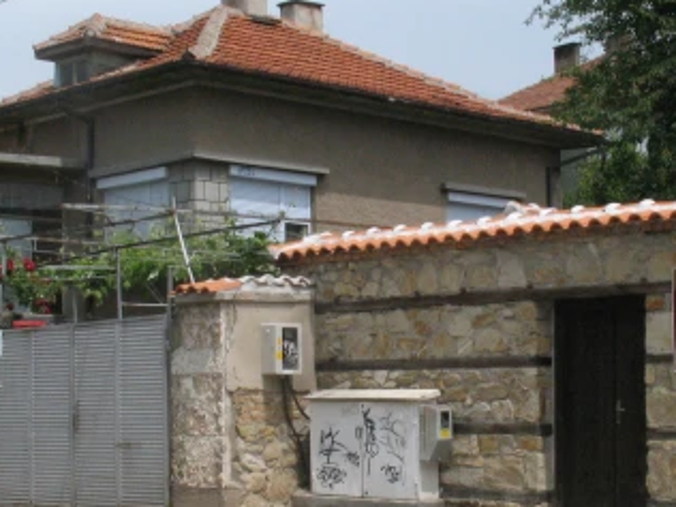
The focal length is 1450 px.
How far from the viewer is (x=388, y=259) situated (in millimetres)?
14765

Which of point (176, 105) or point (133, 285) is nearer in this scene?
point (133, 285)

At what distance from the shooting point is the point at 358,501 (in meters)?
14.5

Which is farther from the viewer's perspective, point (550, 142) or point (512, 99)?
point (512, 99)

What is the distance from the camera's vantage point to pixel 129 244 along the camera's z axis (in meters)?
16.9

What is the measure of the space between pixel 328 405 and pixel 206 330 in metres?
1.51

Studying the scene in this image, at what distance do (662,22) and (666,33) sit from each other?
0.55 feet

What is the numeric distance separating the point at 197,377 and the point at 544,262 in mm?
3970

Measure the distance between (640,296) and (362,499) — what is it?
3570 millimetres

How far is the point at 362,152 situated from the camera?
2308 centimetres

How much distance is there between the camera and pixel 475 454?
45.5 feet

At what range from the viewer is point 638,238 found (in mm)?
12656

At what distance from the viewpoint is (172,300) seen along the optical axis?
1562cm

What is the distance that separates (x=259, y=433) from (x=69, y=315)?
492 cm

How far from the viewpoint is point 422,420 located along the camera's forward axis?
14009 mm

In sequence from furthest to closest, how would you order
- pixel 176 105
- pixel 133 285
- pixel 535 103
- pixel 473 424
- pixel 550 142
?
pixel 535 103, pixel 550 142, pixel 176 105, pixel 133 285, pixel 473 424

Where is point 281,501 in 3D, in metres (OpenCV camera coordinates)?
(-0.60, 2.63, 15.21)

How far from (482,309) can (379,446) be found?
1755mm

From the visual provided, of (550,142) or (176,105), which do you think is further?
(550,142)

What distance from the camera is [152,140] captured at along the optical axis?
21.6 metres

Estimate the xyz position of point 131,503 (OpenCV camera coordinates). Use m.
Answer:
(-2.26, 2.74, 15.75)

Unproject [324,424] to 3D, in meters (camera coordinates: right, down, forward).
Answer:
(-0.14, 1.76, 14.84)

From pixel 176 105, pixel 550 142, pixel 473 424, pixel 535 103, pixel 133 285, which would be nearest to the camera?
pixel 473 424
